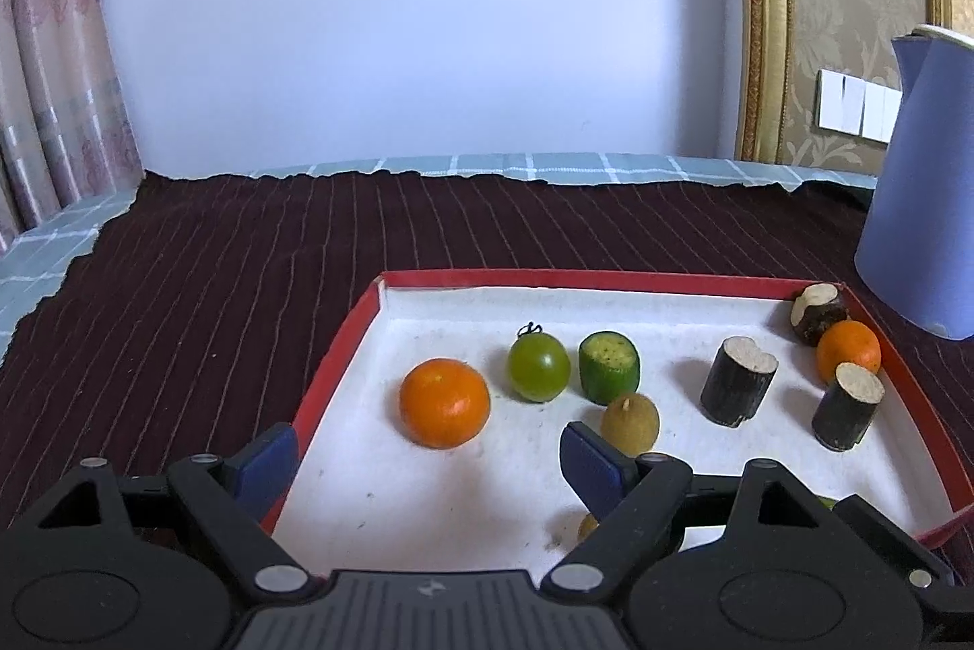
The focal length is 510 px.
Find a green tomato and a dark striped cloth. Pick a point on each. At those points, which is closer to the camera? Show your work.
Green tomato: pixel (538, 367), depth ~ 23.9 cm
Dark striped cloth: pixel (199, 298), depth ~ 36.8 cm
Depths: 23.9 < 36.8
Closer: green tomato
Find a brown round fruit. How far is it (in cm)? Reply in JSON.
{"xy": [630, 423], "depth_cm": 19.2}
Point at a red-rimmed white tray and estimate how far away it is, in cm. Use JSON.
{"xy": [334, 381], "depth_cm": 24.4}
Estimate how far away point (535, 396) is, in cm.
24.4
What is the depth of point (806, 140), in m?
0.569
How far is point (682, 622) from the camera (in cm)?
4.7
